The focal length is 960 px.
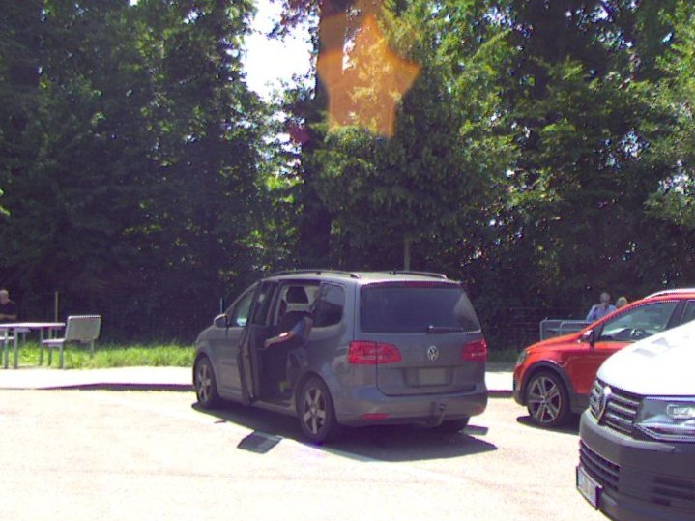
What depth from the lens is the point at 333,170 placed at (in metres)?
18.1

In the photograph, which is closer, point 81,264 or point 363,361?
point 363,361

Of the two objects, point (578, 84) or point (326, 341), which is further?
point (578, 84)

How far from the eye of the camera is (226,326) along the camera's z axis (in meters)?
11.0

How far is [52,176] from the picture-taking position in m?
26.5

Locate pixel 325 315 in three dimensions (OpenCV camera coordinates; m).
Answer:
(-0.23, 0.52, 9.36)

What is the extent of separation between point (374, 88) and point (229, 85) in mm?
9072

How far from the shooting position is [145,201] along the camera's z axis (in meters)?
26.1

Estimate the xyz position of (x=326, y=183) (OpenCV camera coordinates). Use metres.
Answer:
(-0.45, -1.47, 19.03)

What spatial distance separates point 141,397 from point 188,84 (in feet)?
51.1

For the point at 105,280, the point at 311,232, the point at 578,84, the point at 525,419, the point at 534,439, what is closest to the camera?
the point at 534,439

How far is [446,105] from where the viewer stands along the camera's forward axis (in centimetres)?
1789

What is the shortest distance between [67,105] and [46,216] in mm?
2983

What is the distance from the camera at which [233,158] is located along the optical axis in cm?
2710

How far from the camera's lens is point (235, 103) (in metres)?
26.3

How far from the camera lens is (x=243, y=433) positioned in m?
9.44

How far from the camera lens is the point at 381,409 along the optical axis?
28.4ft

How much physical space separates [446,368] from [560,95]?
61.2ft

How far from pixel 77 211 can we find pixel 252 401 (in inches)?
717

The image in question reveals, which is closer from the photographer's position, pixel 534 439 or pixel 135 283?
pixel 534 439

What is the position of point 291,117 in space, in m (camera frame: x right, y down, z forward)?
(-1.71, -4.07, 28.52)

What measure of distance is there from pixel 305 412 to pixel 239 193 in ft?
59.9

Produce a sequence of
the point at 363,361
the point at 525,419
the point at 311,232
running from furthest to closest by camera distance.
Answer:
the point at 311,232
the point at 525,419
the point at 363,361
